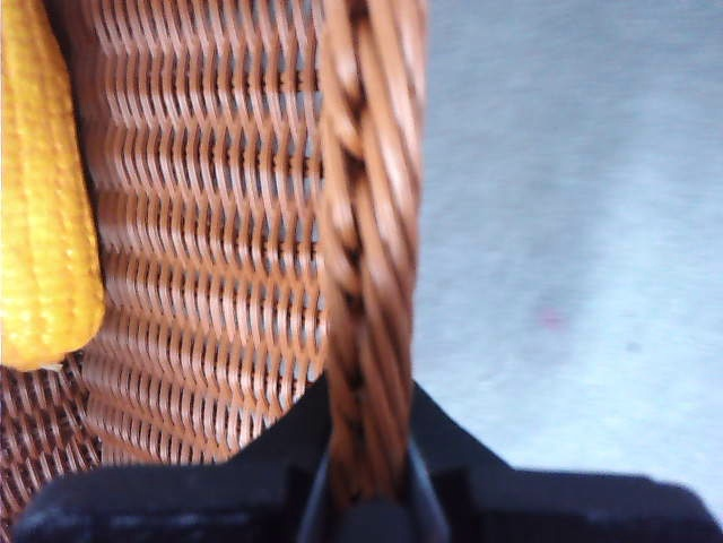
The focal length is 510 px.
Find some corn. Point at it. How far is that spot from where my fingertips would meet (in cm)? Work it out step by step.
Where the fingertips would meet: at (374, 392), depth ≈ 12.3 cm
Corn: at (51, 311), depth ≈ 18.9 cm
Ahead = object depth − fingertip depth = 18.9 − 12.3 = 6.6 cm
Right of the fingertips ≈ -11.9 cm
Down from the fingertips ≈ -1.4 cm
Distance = √(ahead² + right² + down²) = √(6.6² + (-11.9)² + (-1.4)²) = 13.7 cm
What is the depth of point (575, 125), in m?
0.216
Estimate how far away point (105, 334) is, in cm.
21.1
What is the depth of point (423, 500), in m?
0.074
